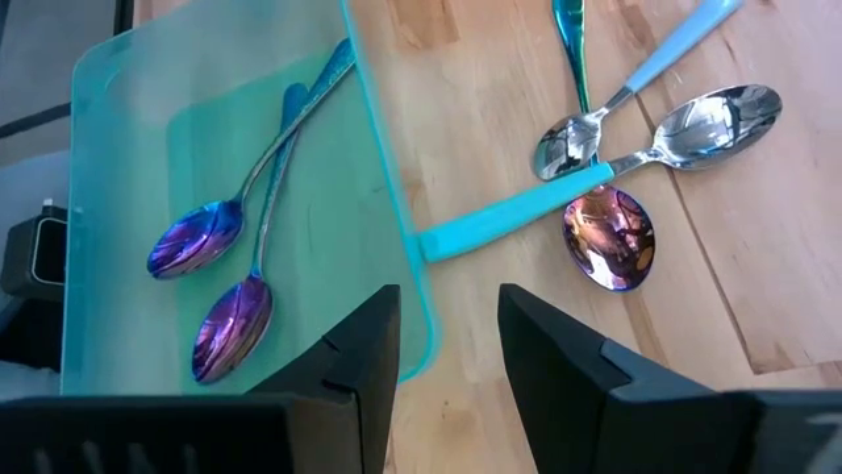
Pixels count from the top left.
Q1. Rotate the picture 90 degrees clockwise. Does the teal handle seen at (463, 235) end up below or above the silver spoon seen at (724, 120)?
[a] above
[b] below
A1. [a] above

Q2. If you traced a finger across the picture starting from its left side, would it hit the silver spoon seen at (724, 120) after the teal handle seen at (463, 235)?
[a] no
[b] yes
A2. [b] yes

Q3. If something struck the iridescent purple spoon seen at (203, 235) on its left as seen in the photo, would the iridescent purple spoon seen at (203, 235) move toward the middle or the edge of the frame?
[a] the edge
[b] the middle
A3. [b] the middle

